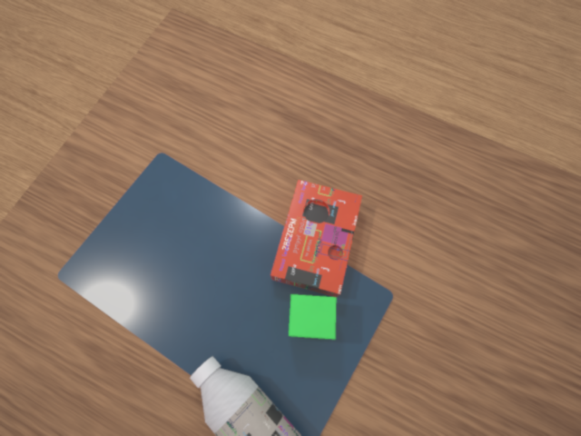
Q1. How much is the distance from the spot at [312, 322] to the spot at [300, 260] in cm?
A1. About 7.3 cm

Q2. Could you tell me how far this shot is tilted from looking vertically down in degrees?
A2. About 18 deg

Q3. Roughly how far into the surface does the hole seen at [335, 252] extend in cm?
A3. About 0.8 cm

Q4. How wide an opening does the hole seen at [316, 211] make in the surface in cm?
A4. About 3.1 cm

